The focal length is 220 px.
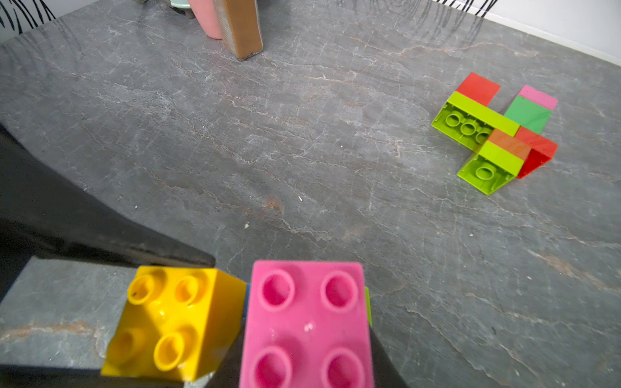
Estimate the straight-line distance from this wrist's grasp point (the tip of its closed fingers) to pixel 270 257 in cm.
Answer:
8.7

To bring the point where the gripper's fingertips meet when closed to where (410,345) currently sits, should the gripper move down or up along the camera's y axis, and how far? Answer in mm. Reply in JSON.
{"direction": "down", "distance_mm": 48}

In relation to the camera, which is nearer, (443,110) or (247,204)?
(247,204)

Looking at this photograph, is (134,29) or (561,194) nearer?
(561,194)

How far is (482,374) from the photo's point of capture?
144 mm

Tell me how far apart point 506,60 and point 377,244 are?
316mm

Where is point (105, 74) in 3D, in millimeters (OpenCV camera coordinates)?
(-260, -145, 283)

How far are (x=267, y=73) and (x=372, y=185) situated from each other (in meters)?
0.194

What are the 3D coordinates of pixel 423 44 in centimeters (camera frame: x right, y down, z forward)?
(17.0, -19.8, 31.0)

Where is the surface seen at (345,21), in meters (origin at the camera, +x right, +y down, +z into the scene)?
(0.064, -0.249, 0.337)

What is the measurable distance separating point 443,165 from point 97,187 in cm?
33.9

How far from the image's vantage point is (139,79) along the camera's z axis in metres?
0.278

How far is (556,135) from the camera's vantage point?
0.769 feet

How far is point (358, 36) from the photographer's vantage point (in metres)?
0.319

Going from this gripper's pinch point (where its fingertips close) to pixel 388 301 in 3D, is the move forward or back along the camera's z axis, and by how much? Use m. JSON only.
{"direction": "forward", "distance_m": 0.068}

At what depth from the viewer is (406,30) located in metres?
0.326

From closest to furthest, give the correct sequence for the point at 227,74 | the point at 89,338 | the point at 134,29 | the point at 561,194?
the point at 89,338, the point at 561,194, the point at 227,74, the point at 134,29

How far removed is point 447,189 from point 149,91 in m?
0.352

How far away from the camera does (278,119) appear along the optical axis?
246 millimetres

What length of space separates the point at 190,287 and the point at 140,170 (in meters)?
0.192

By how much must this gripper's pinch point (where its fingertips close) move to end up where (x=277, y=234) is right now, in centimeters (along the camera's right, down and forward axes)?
(-2.3, -1.7, 9.1)

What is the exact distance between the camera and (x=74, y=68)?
289 millimetres

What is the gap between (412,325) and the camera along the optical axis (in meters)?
0.156

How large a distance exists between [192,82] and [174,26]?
0.135 metres

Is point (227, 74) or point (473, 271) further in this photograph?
point (227, 74)

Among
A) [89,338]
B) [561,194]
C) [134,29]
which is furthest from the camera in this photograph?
[134,29]

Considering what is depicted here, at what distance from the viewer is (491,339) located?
153 millimetres
